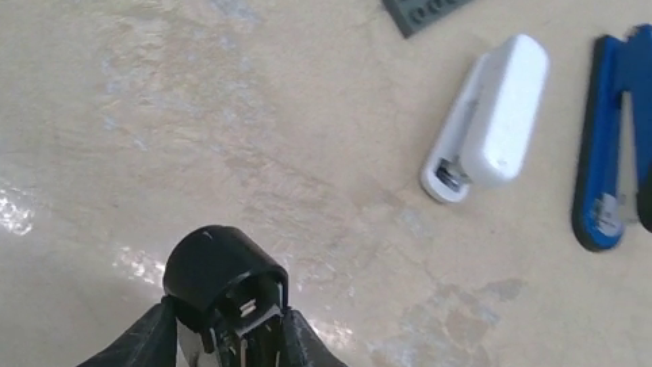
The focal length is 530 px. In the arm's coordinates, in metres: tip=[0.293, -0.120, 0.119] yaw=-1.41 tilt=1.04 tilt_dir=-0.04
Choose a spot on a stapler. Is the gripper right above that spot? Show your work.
Stapler: pixel (628, 184)
Spot straight below the gripper: (227, 324)
Error right in the image ≈ 0.282 m
Error up in the image ≈ 0.086 m
Image right, in the arm's axes = (cos(yaw), sin(yaw)) = (cos(-1.41), sin(-1.41)) = (0.160, -0.987)
Image up, in the arm's axes = (-sin(yaw), cos(yaw)) = (0.987, 0.160)
Move = error right * image right + error up * image up = 0.282 * (0.160, -0.987) + 0.086 * (0.987, 0.160) = (0.130, -0.265) m
Target = tip + move = (0.293, -0.120) + (0.130, -0.265) = (0.423, -0.385) m
Distance to move = sqrt(0.130^2 + (-0.265)^2) = 0.295 m
Lined up (within 0.02 m)? 0.295 >= 0.02, so no
